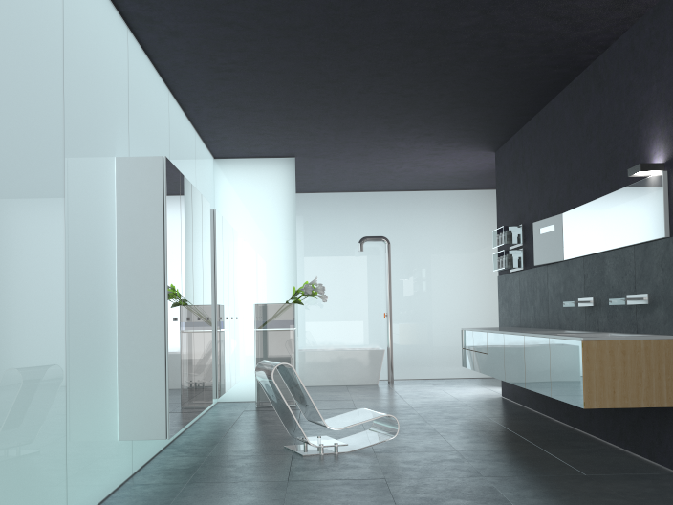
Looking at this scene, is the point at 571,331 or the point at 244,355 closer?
the point at 571,331

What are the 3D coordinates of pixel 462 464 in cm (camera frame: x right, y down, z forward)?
(108, 182, 722)

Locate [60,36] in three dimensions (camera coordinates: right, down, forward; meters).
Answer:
(-1.72, -1.34, 5.30)

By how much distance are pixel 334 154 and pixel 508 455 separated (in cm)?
666

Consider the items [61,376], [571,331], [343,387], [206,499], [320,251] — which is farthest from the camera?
[320,251]

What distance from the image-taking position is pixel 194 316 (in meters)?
8.01

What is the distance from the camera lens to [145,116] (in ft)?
26.0

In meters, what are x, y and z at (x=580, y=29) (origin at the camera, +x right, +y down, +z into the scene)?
(2.16, -1.97, 7.62)

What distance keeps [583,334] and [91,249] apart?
4547 millimetres

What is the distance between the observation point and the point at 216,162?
13.2 metres

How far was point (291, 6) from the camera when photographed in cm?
689

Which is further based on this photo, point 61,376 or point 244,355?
point 244,355

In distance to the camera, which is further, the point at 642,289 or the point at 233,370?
the point at 233,370

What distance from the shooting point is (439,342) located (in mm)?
16906

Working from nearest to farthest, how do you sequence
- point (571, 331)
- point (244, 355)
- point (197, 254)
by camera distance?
point (197, 254), point (571, 331), point (244, 355)

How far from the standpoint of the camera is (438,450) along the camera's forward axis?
8.02 metres

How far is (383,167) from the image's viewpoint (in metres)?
14.4

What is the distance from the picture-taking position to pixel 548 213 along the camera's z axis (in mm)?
10325

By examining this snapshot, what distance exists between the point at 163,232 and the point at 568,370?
349 centimetres

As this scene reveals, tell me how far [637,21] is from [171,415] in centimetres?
517

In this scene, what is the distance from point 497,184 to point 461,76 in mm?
4385

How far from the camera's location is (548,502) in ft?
18.7

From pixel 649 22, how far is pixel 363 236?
10173 mm
